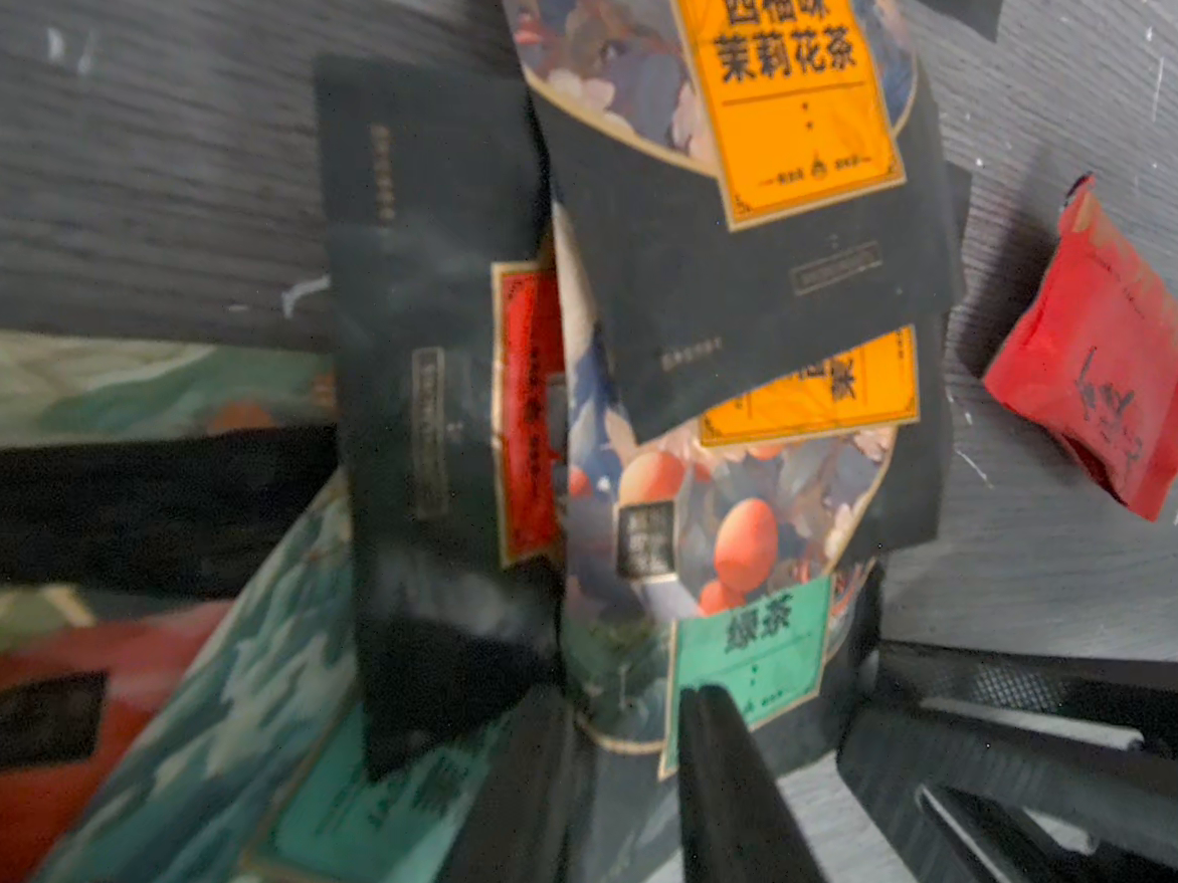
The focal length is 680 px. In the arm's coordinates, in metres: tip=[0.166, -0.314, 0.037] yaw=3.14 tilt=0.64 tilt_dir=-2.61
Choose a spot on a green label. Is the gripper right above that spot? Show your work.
Green label: at (755, 633)
Spot straight below the gripper: (606, 731)
Offset right in the image ≈ 0.027 m
Offset up in the image ≈ 0.006 m
Image right, in the arm's axes = (cos(yaw), sin(yaw)) = (cos(3.14), sin(3.14)) = (-1.000, 0.002)
Image up, in the arm's axes = (-sin(yaw), cos(yaw)) = (-0.002, -1.000)
Move = offset right × image right + offset up × image up = 0.027 × (-1.000, 0.002) + 0.006 × (-0.002, -1.000) = (-0.027, -0.006) m
Target = tip + move = (0.166, -0.314) + (-0.027, -0.006) = (0.139, -0.320) m
Distance to move = √((-0.027)² + (-0.006)²) = 0.028 m
Lined up (within 0.02 m)? 0.028 ≥ 0.02, so no
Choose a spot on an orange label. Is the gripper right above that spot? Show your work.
Orange label: at (780, 50)
Spot straight below the gripper: (606, 731)
Offset right in the image ≈ 0.030 m
Offset up in the image ≈ 0.089 m
Image right, in the arm's axes = (cos(yaw), sin(yaw)) = (cos(3.14), sin(3.14)) = (-1.000, 0.002)
Image up, in the arm's axes = (-sin(yaw), cos(yaw)) = (-0.002, -1.000)
Move = offset right × image right + offset up × image up = 0.030 × (-1.000, 0.002) + 0.089 × (-0.002, -1.000) = (-0.030, -0.089) m
Target = tip + move = (0.166, -0.314) + (-0.030, -0.089) = (0.136, -0.403) m
Distance to move = √((-0.030)² + (-0.089)²) = 0.094 m
Lined up (within 0.02 m)? 0.094 ≥ 0.02, so no
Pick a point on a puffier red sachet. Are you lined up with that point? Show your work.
Puffier red sachet: at (1107, 362)
Spot straight below the gripper: (606, 731)
Offset right in the image ≈ 0.157 m
Offset up in the image ≈ 0.033 m
Image right, in the arm's axes = (cos(yaw), sin(yaw)) = (cos(3.14), sin(3.14)) = (-1.000, 0.002)
Image up, in the arm's axes = (-sin(yaw), cos(yaw)) = (-0.002, -1.000)
Move = offset right × image right + offset up × image up = 0.157 × (-1.000, 0.002) + 0.033 × (-0.002, -1.000) = (-0.157, -0.033) m
Target = tip + move = (0.166, -0.314) + (-0.157, -0.033) = (0.009, -0.347) m
Distance to move = √((-0.157)² + (-0.033)²) = 0.160 m
Lined up (within 0.02 m)? 0.160 ≥ 0.02, so no
